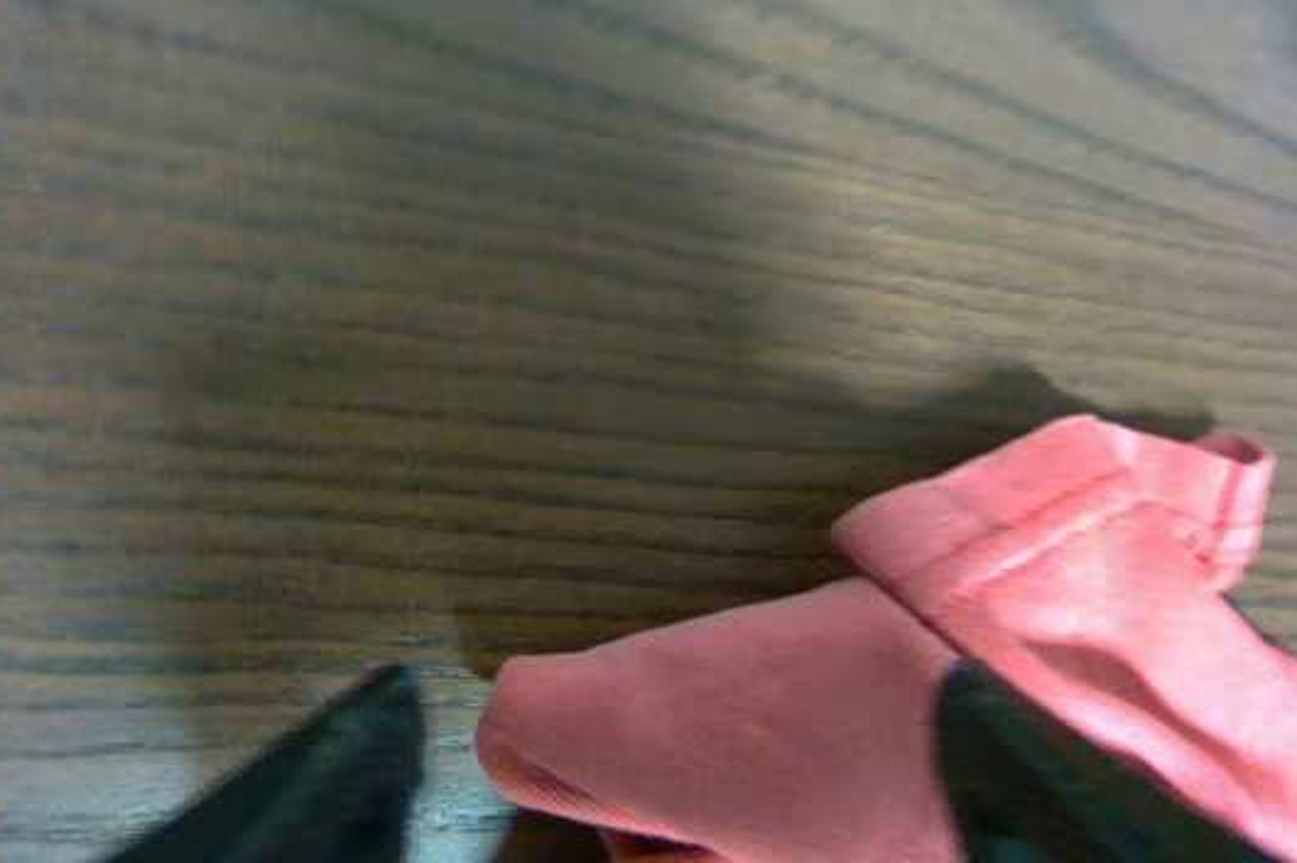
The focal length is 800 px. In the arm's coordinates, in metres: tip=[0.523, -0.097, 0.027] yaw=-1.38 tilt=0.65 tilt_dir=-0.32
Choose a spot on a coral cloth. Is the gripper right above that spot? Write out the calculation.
Coral cloth: pixel (719, 736)
Where the gripper would land: (638, 681)
Error right in the image ≈ 0.010 m
Error up in the image ≈ -0.007 m
Image right, in the arm's axes = (cos(yaw), sin(yaw)) = (cos(-1.38), sin(-1.38)) = (0.190, -0.982)
Image up, in the arm's axes = (-sin(yaw), cos(yaw)) = (0.982, 0.190)
Move = error right × image right + error up × image up = 0.010 × (0.190, -0.982) + (-0.007) × (0.982, 0.190) = (-0.005, -0.011) m
Goal = tip + move = (0.523, -0.097) + (-0.005, -0.011) = (0.518, -0.108) m
Distance to move = √((-0.005)² + (-0.011)²) = 0.012 m
Lined up (within 0.02 m)? 0.012 < 0.02, so yes
